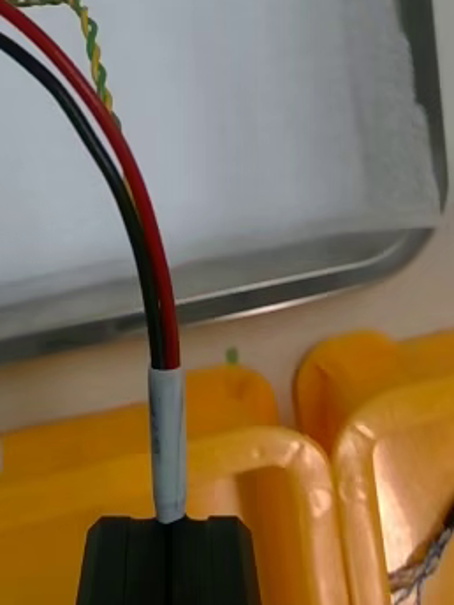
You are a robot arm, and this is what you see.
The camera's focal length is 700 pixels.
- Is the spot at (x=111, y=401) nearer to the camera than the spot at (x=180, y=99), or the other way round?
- The spot at (x=180, y=99)
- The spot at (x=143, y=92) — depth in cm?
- 25.9 centimeters
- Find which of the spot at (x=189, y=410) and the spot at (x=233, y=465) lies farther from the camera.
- The spot at (x=189, y=410)
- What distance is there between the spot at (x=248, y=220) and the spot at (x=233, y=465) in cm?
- 9.5 centimeters
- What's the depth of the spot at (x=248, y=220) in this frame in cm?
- 28.4 centimeters
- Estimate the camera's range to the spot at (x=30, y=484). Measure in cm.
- 23.7 centimeters
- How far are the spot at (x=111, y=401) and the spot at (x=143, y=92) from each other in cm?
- 13.3 centimeters
